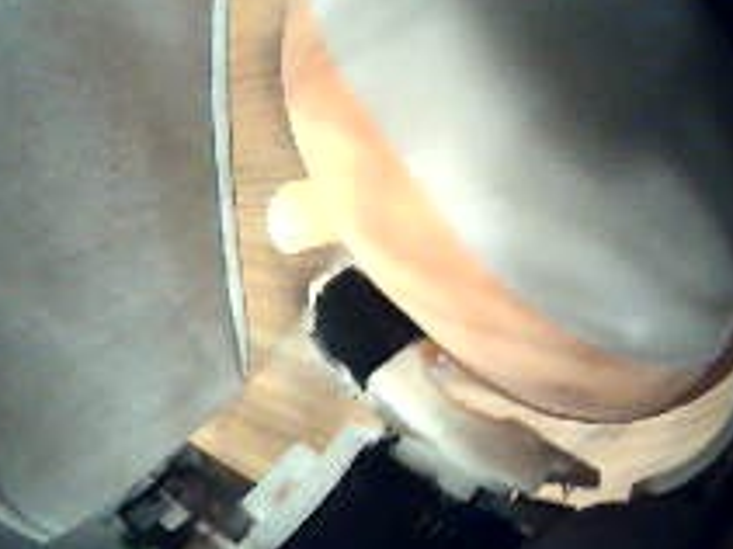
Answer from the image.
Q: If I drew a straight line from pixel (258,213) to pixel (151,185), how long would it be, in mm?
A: 52mm
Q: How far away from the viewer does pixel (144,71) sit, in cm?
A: 5.6cm
